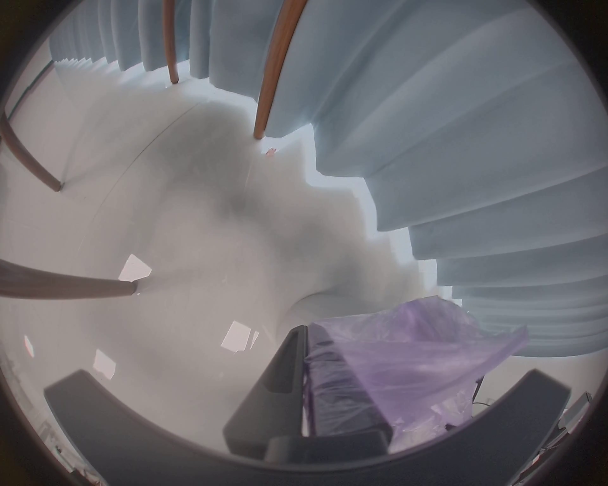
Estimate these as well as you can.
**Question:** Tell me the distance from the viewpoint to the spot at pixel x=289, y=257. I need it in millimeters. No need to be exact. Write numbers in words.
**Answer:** Three hundred forty-four millimetres

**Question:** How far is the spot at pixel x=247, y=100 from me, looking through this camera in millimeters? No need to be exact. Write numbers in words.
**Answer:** Three hundred forty-four millimetres

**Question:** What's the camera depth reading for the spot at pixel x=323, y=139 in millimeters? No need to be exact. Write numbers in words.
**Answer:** Three hundred thirty-two millimetres

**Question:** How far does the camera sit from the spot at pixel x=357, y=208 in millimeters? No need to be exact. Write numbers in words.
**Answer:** Four hundred thirty millimetres

